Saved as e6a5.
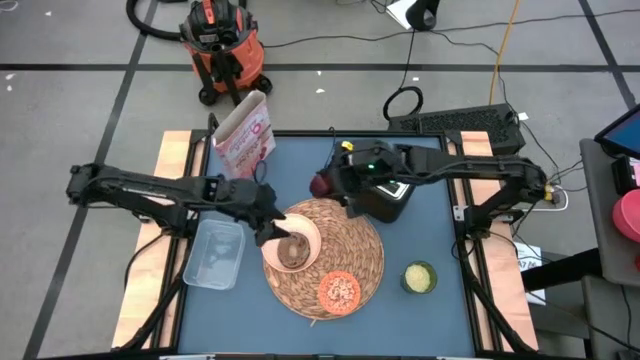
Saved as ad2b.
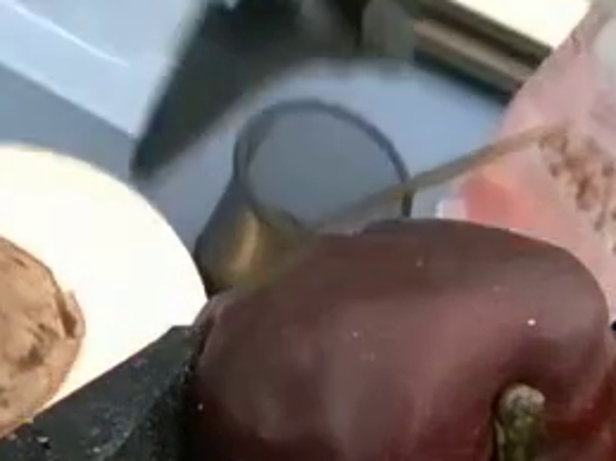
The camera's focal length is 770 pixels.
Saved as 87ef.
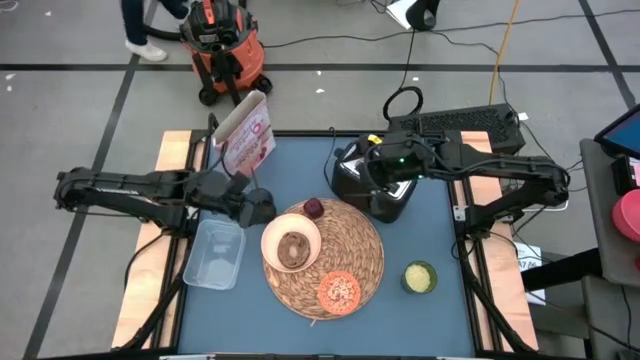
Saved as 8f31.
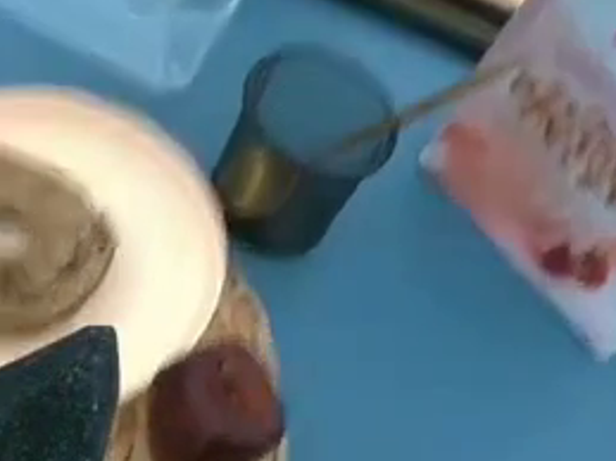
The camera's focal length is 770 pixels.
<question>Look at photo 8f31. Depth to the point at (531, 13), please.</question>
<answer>44.4 centimetres.</answer>
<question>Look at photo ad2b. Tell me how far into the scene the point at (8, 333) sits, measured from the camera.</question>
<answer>33.3 centimetres.</answer>
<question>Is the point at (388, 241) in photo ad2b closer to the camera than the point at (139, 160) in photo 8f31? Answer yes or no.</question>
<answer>Yes.</answer>
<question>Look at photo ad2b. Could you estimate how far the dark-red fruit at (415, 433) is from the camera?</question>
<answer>7.8 centimetres.</answer>
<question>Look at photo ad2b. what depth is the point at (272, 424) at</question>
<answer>8.3 centimetres.</answer>
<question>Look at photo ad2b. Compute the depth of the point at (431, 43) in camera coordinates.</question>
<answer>56.9 centimetres.</answer>
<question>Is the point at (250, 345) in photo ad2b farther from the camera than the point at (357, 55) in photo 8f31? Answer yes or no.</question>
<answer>No.</answer>
